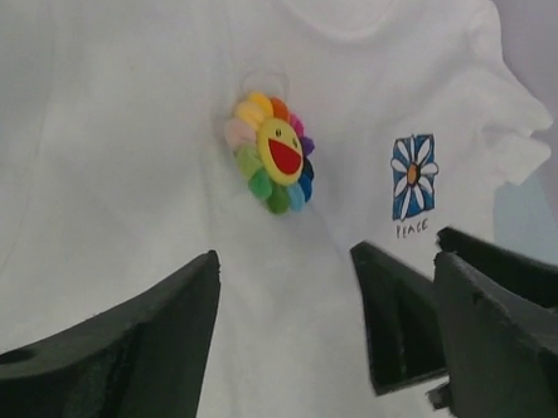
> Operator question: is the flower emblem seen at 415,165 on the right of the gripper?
yes
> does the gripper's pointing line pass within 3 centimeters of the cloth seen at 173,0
no
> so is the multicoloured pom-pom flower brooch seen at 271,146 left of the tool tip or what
yes
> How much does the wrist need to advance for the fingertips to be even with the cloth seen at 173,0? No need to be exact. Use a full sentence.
Measured along the approach axis, the fingertips are short of the cloth seen at 173,0 by 6 inches.
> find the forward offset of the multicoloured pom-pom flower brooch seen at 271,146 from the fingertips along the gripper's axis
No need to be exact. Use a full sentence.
In the gripper's forward direction, the gap from the tips to the multicoloured pom-pom flower brooch seen at 271,146 measures 5 inches.
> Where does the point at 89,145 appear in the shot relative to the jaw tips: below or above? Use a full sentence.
In the shot, the point at 89,145 is above the jaw tips.
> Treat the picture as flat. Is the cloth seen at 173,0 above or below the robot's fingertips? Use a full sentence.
The cloth seen at 173,0 appears above the robot's fingertips in the picture.
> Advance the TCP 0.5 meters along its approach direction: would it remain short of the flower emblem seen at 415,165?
no
